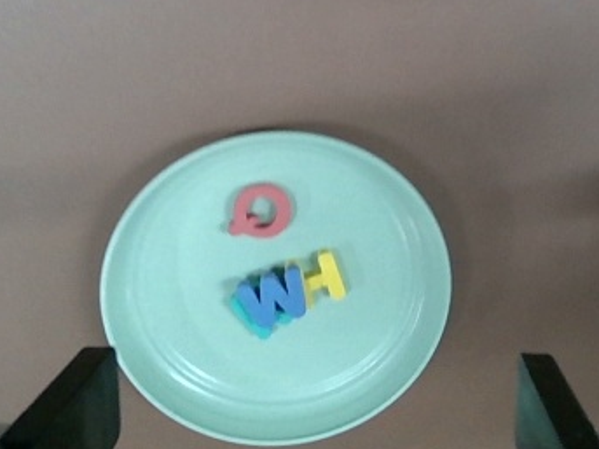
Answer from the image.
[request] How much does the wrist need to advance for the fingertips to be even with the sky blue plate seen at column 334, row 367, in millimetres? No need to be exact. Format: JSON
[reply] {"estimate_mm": 255}
